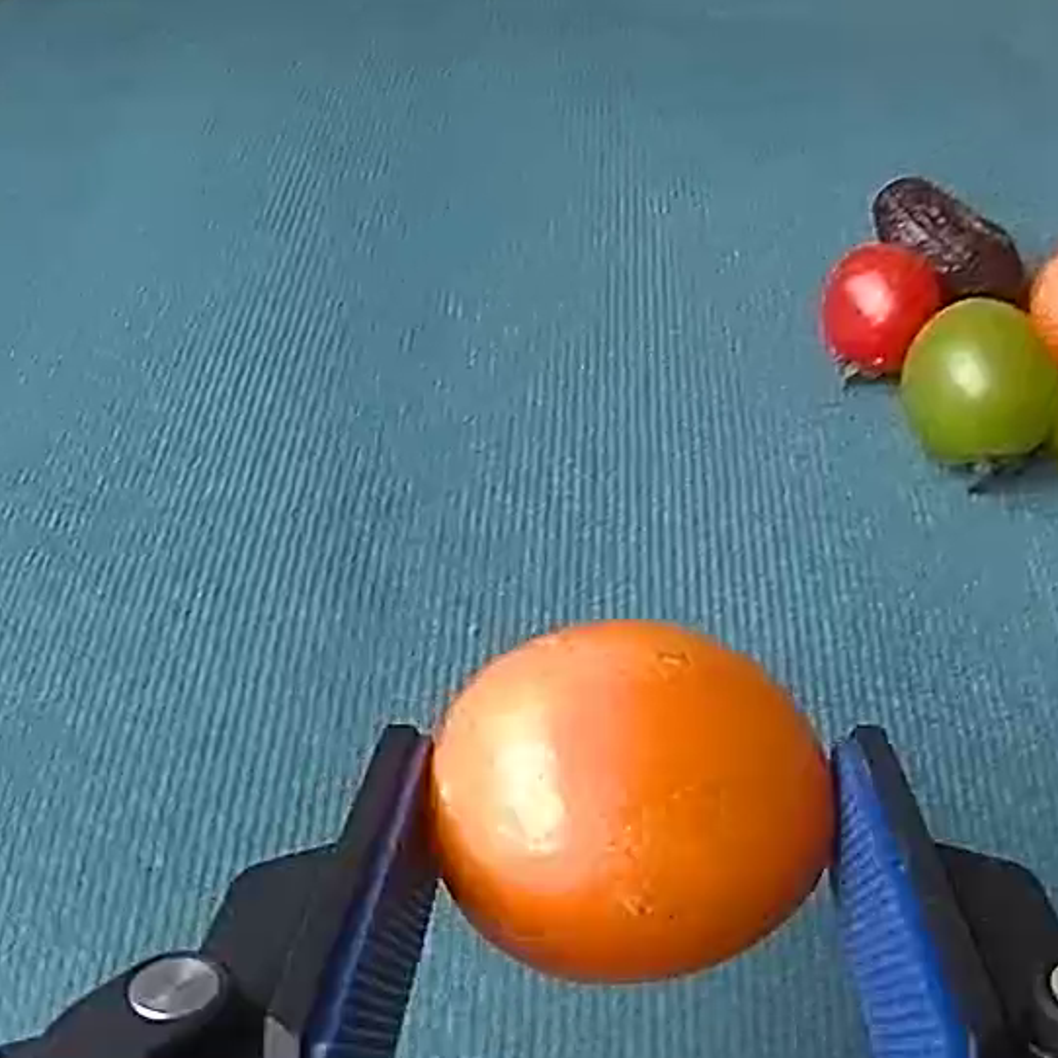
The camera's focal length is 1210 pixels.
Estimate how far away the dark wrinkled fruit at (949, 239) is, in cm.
29.2
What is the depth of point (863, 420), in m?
0.268
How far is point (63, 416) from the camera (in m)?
0.251
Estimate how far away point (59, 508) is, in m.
0.233
